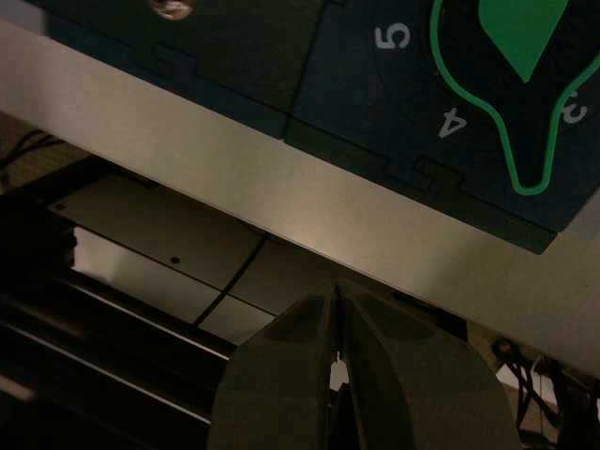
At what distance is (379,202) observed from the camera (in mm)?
241

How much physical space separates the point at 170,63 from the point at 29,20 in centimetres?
6.0

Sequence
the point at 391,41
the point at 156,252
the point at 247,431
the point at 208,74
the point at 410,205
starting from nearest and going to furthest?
the point at 247,431 < the point at 391,41 < the point at 208,74 < the point at 410,205 < the point at 156,252

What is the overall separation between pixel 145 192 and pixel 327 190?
0.333 metres

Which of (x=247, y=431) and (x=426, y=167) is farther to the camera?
(x=426, y=167)

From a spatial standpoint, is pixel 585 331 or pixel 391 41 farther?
pixel 585 331

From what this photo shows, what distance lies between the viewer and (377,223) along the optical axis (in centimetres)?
24.8

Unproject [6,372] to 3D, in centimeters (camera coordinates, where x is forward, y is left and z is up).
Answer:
(26.9, 19.4, -9.8)

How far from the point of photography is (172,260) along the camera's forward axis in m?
0.439

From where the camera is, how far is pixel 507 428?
6.8cm

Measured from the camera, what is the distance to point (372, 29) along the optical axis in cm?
12.1

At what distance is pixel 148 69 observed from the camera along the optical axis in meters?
0.150

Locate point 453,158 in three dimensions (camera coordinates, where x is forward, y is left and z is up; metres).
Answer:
(0.131, -0.051, 0.022)

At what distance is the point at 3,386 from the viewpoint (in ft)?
0.874

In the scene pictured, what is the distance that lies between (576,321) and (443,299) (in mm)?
79

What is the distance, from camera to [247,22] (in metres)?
0.132
